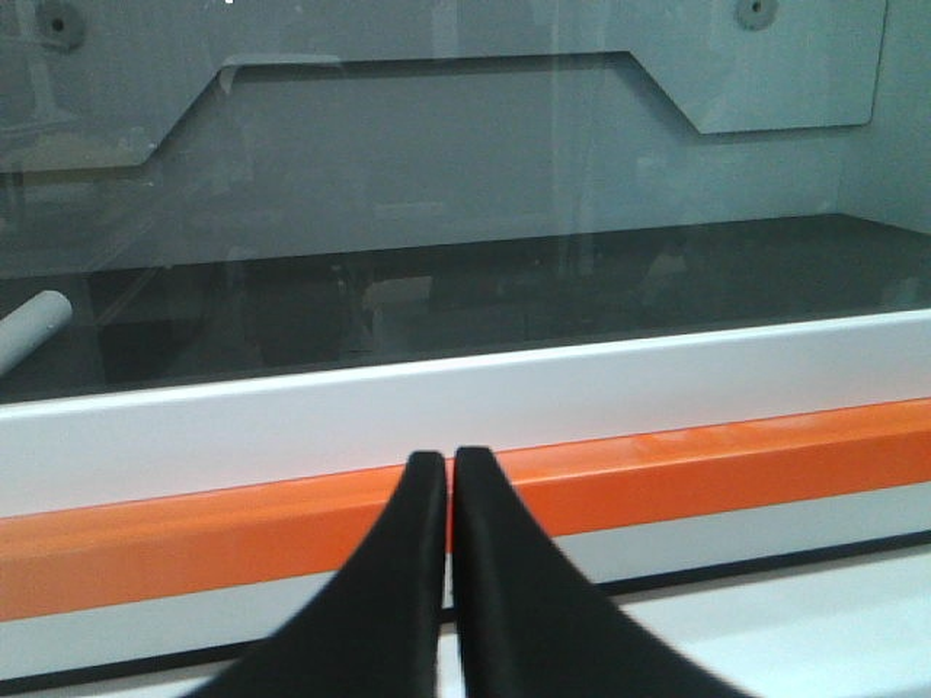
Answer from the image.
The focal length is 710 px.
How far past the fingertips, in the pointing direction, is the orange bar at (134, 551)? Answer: 85 millimetres.
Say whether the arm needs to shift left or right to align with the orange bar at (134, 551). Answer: Left.
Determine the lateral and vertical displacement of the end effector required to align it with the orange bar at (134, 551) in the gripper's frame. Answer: 98 millimetres left, 80 millimetres down.
